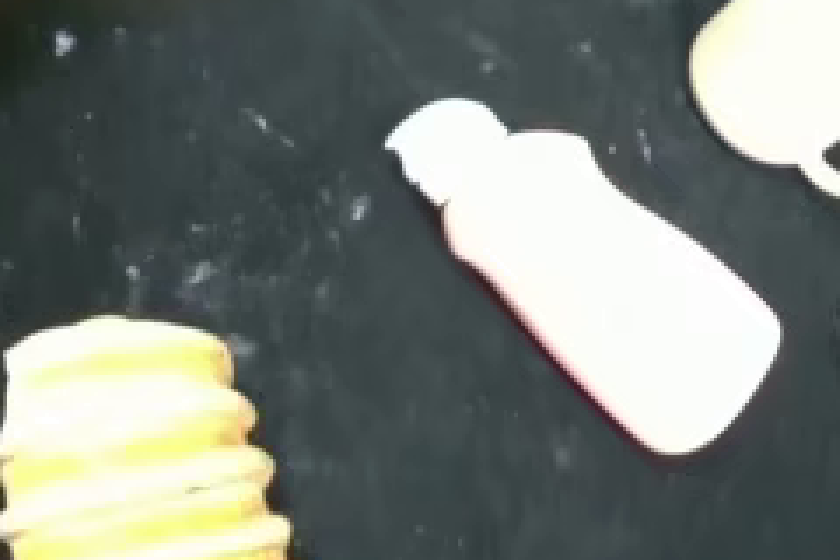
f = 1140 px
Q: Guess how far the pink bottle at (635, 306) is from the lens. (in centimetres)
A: 29.9
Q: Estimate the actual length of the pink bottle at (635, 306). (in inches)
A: 4.5
